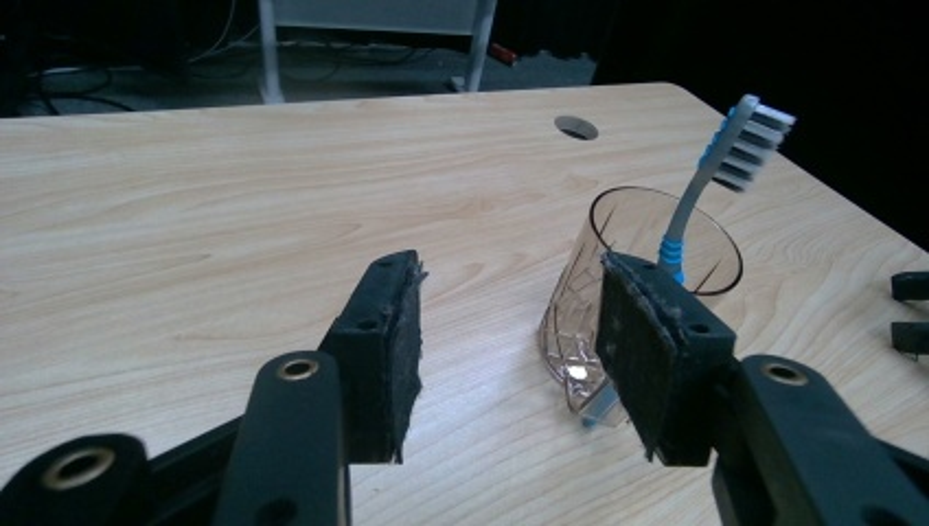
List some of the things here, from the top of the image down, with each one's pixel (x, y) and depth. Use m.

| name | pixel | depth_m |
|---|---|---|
| blue gray toothbrush | [750, 132] | 0.147 |
| clear glass cup | [625, 220] | 0.270 |

